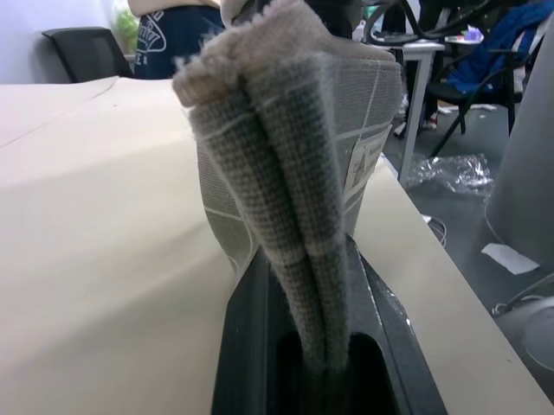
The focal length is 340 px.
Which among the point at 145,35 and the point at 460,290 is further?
the point at 145,35

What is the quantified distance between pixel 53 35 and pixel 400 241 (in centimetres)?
108.7

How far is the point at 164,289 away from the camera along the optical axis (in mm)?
175

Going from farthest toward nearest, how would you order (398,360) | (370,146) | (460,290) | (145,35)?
(145,35) > (460,290) > (370,146) > (398,360)

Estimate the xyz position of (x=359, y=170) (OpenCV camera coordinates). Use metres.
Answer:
(0.032, -0.015, 0.133)

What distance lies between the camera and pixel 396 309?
67 millimetres

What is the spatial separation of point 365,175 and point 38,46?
1.139 meters

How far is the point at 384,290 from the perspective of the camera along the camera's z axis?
7.2 cm

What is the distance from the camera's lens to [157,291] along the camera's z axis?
0.174 m

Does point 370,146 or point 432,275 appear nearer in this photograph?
point 370,146

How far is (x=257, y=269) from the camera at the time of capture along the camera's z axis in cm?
7.5

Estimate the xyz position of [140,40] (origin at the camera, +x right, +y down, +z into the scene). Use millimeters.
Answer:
(-381, -472, 941)

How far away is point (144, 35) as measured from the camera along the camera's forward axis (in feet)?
3.059

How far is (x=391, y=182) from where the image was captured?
0.282 m

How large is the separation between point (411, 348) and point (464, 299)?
0.134m

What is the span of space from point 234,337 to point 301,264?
1.8 centimetres

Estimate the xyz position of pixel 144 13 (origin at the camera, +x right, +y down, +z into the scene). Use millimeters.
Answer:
(-361, -536, 921)

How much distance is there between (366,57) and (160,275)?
14.8 centimetres

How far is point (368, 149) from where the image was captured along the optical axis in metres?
0.129

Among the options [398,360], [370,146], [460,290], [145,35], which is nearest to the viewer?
[398,360]

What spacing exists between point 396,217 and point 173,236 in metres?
0.150

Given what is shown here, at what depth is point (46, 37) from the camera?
93.5 cm

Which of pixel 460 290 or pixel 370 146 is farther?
pixel 460 290
